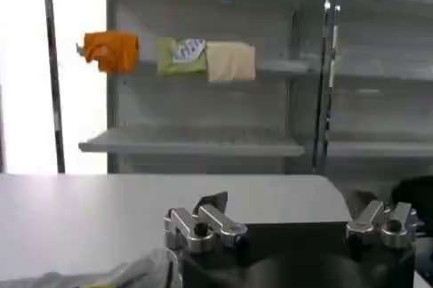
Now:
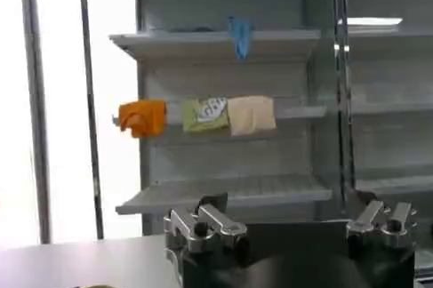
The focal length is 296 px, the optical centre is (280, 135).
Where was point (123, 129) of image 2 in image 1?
[88, 60]
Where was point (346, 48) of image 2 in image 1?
[337, 7]
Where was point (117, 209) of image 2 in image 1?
[81, 146]
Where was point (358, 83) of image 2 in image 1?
[343, 43]
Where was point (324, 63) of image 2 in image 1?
[312, 17]
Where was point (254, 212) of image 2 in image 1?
[224, 161]
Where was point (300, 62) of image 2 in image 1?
[287, 13]
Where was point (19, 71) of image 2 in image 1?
out of view
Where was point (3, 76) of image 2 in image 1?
out of view
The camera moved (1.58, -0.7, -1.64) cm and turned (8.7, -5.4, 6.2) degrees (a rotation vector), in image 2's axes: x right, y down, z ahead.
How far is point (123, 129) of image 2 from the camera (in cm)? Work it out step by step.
In image 1: (88, 60)
Lens distortion: small
With the camera's turn undone = (88, 60) rotated by (-8.7, 5.4, -6.2) degrees = (125, 127)
Disparity in x = 125 - 123 = 2 px, too small to triangulate
Depth by eye ≈ 119.4 cm
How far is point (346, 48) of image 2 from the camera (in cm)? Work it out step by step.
In image 1: (337, 7)
Lens distortion: small
With the camera's turn undone = (337, 7) rotated by (-8.7, 5.4, -6.2) degrees = (351, 49)
Disparity in x = 351 - 346 = 5 px, too small to triangulate
Depth by eye ≈ 116.0 cm
